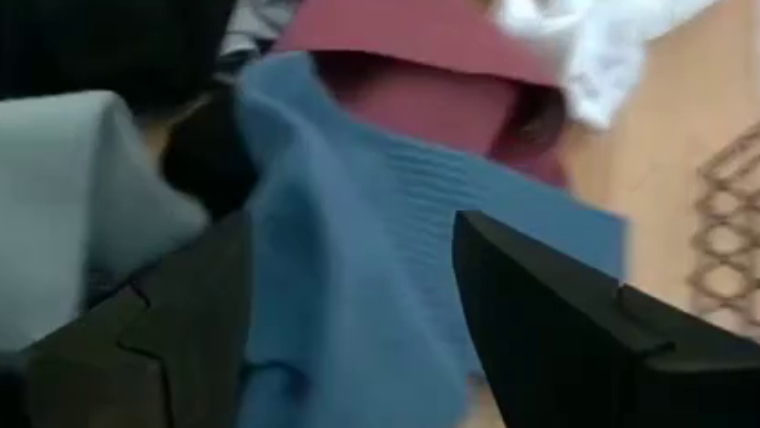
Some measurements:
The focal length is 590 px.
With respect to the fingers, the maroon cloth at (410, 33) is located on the right.
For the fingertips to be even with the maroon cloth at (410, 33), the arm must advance 14.6 cm.
